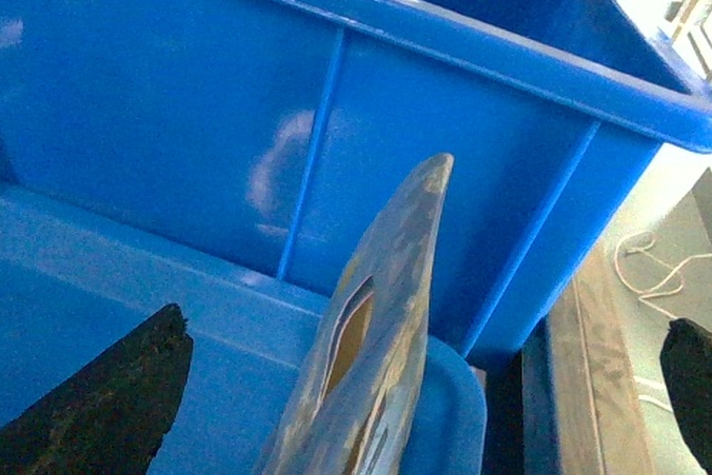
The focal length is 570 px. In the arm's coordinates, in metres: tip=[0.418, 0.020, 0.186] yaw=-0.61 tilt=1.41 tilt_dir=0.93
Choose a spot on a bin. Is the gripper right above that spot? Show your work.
Bin: pixel (232, 67)
Spot straight below the gripper: (419, 349)
Offset right in the image: about -0.065 m
Offset up in the image: about 0.146 m
Image right, in the arm's axes = (cos(yaw), sin(yaw)) = (cos(-0.61), sin(-0.61)) = (0.820, -0.573)
Image up, in the arm's axes = (-sin(yaw), cos(yaw)) = (0.573, 0.820)
Move = offset right * image right + offset up * image up = -0.065 * (0.820, -0.573) + 0.146 * (0.573, 0.820) = (0.030, 0.157) m
Target = tip + move = (0.418, 0.020) + (0.030, 0.157) = (0.448, 0.177) m
Length of the move = sqrt(0.030^2 + 0.157^2) = 0.160 m
Lined up (within 0.02 m)? 0.160 >= 0.02, so no
